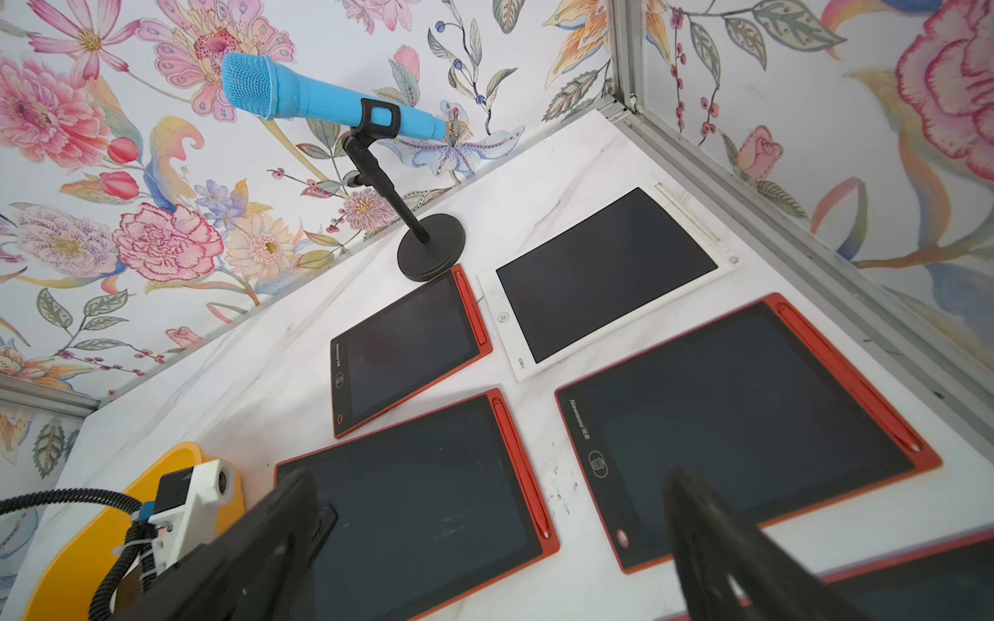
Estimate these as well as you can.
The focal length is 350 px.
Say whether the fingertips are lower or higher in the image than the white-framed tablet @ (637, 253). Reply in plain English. The fingertips are lower in the image.
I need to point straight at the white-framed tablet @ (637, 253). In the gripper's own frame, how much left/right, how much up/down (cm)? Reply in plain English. To line the gripper up with the white-framed tablet @ (637, 253) in its own frame, it should move 17.0 cm to the right and 4.6 cm down.
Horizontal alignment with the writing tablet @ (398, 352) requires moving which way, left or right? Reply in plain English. To line up with the writing tablet @ (398, 352), the gripper must shift left.
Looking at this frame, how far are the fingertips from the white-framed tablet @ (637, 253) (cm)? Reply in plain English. The gap from the gripper tips to the white-framed tablet @ (637, 253) is around 36.2 cm.
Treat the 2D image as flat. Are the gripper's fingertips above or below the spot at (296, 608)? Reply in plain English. In the 2D image, the gripper's fingertips are above the spot at (296, 608).
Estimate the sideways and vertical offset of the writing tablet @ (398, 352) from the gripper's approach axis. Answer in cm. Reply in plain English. The in-plane displacement from the gripper axis to the writing tablet @ (398, 352) amounts to 11.8 cm to the left and 17.6 cm down.
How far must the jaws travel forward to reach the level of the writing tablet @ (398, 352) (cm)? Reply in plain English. Only counting the approach direction, the writing tablet @ (398, 352) is forward of the fingertip plane by 31.7 cm.
